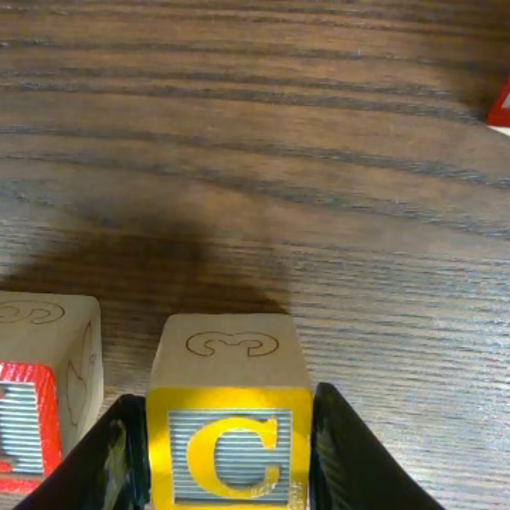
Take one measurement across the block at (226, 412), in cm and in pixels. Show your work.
Physical size ≈ 2.9 cm
Opposite edges: (148, 412), (310, 412)
Size in the image = 310 − 148 = 162 px
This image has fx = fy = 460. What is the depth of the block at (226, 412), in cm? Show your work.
Distance from the camera = focal length × physical size / size in the image = 460 × 2.9 / 162 = 8.2 cm
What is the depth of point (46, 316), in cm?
9.8
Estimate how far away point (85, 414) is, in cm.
10.1
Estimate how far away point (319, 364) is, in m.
0.112
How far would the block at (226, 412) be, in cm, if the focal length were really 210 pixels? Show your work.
Distance from the camera = focal length × physical size / size in the image = 210 × 2.9 / 162 = 3.8 cm
